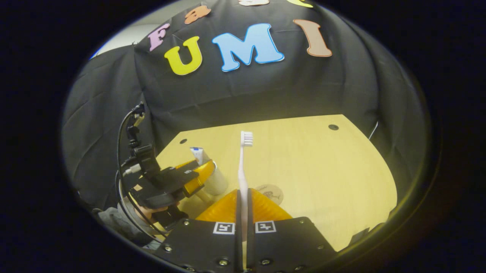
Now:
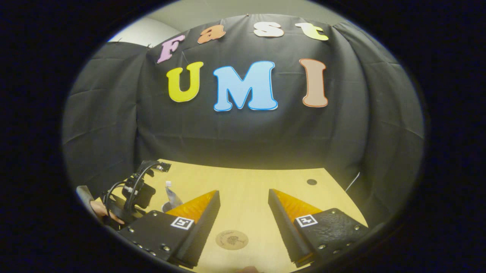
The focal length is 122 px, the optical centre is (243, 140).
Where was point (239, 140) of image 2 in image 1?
[254, 94]
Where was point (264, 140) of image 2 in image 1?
[279, 90]
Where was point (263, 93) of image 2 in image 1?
[267, 48]
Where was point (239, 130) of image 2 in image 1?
[252, 85]
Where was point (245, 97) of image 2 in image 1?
[250, 54]
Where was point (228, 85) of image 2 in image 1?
[230, 48]
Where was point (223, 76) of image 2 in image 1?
[223, 41]
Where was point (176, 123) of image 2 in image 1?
[188, 94]
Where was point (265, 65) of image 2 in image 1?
[261, 27]
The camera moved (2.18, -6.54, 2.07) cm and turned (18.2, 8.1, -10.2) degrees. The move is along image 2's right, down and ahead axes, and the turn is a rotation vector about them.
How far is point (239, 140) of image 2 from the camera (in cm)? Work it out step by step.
Same point in image 1: (254, 94)
Lens distortion: too large to triangulate
Estimated depth ~ 66.7 cm
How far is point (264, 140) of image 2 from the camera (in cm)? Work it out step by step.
Same point in image 1: (279, 90)
Lens distortion: too large to triangulate
Estimated depth ~ 62.5 cm
